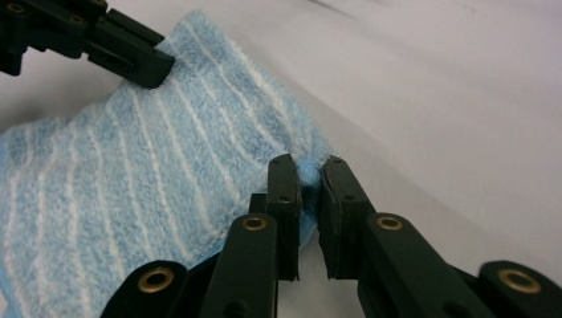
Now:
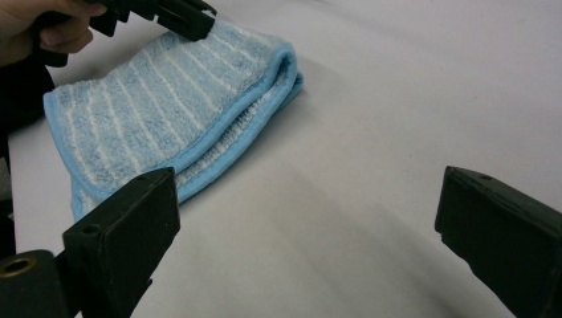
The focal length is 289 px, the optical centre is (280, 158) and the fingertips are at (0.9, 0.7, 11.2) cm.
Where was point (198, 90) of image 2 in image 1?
[190, 181]
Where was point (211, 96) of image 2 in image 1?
[207, 197]
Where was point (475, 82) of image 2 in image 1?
out of view
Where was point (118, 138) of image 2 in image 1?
[68, 247]
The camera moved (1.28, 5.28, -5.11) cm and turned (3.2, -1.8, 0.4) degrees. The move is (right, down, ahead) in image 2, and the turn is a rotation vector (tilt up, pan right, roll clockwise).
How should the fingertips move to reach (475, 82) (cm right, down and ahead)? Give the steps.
In image 1: out of view, so can't triangulate
Depth ≈ 16.1 cm
Right of the camera ≈ 11.0 cm
Down from the camera ≈ -4.3 cm
From the fingertips = (right, down, depth) − fingertips = (11.0, -4.3, 16.1) − (0.9, 0.7, 11.2) = (10.1, -5.0, 4.9) cm
Between the fingers? no
